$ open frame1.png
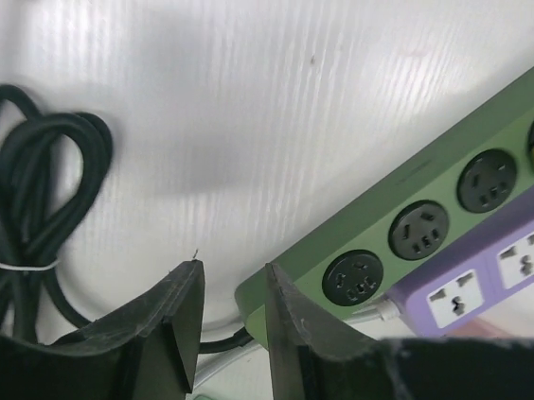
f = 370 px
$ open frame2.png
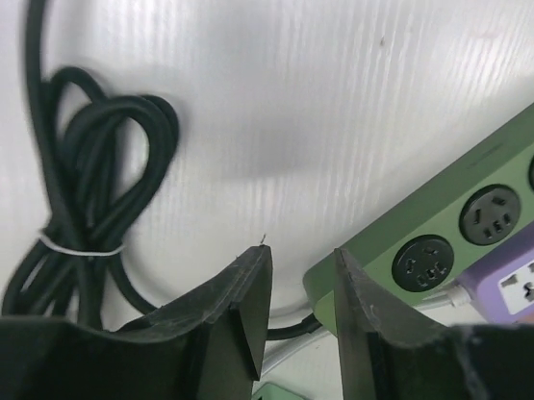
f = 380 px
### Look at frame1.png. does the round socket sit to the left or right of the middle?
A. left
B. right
B

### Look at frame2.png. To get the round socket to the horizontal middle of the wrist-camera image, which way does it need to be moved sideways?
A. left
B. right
A

